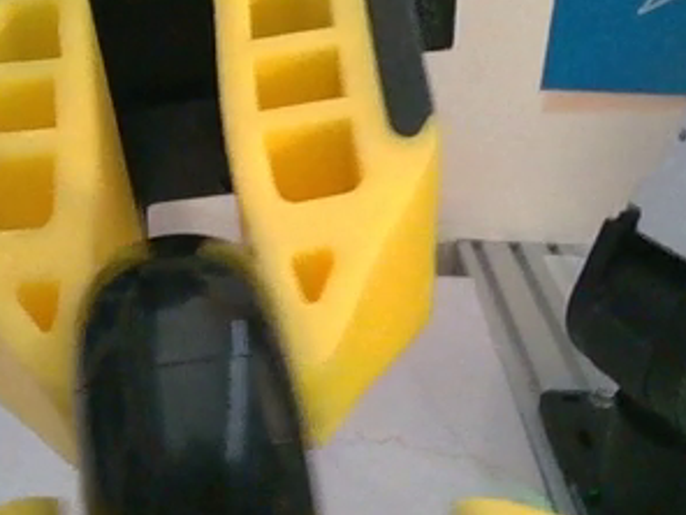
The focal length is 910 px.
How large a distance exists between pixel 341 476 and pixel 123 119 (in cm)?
33.9

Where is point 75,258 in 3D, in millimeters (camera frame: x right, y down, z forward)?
(-30, 0, 100)

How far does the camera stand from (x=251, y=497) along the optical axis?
78 millimetres

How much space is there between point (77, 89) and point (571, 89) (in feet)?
2.000

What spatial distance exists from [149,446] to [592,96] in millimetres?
649

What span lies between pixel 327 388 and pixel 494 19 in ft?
1.933

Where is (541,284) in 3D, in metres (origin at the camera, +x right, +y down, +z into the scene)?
(0.140, 0.018, 0.672)

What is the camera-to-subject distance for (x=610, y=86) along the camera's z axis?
2.226 feet

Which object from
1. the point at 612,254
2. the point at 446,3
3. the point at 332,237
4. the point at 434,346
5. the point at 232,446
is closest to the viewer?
the point at 232,446

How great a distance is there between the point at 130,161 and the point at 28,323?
7.3cm

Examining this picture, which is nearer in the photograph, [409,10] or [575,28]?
[409,10]

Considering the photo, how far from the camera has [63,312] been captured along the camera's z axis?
98 mm

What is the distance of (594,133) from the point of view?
69.5 centimetres

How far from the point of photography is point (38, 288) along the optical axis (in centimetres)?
10.0

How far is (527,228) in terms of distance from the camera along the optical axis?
0.727 m

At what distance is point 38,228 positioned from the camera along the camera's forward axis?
112 mm

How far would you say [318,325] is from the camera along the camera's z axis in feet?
0.325

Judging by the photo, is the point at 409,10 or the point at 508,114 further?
the point at 508,114

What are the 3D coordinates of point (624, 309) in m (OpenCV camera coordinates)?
(0.114, 0.021, 0.389)

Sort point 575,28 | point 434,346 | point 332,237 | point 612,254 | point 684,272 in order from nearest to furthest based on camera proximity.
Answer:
point 332,237 → point 684,272 → point 612,254 → point 434,346 → point 575,28

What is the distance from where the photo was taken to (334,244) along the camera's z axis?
0.336 feet

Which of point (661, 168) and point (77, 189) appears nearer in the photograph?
point (77, 189)

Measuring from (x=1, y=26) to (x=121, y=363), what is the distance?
0.059 m
